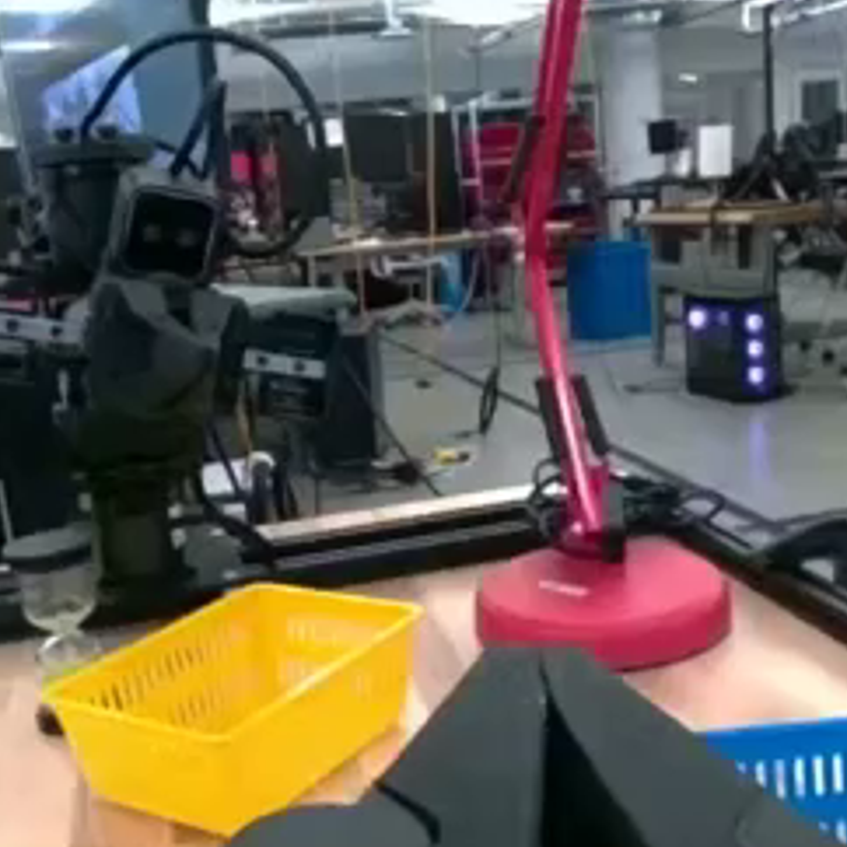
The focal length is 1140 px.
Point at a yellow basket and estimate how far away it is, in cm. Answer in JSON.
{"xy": [253, 726], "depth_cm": 46.0}
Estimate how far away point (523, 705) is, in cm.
9.0
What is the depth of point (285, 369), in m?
0.59
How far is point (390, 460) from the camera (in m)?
3.96
